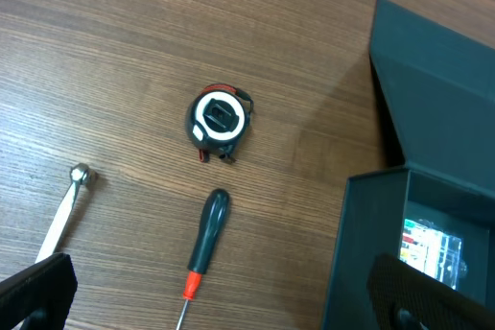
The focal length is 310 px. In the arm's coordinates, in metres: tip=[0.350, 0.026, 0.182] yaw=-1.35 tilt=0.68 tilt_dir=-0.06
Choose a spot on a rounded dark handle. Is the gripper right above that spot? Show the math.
Rounded dark handle: pixel (216, 209)
Where the gripper would land: (174, 235)
Error right in the image: about 0.035 m
Error up in the image: about 0.024 m
Image right, in the arm's axes = (cos(yaw), sin(yaw)) = (cos(-1.35), sin(-1.35)) = (0.219, -0.976)
Image up, in the arm's axes = (-sin(yaw), cos(yaw)) = (0.976, 0.219)
Move = error right * image right + error up * image up = 0.035 * (0.219, -0.976) + 0.024 * (0.976, 0.219) = (0.031, -0.029) m
Goal = tip + move = (0.350, 0.026) + (0.031, -0.029) = (0.381, -0.003) m
Length of the move = sqrt(0.031^2 + (-0.029)^2) = 0.042 m
Lined up (within 0.02 m)? 0.042 >= 0.02, so no
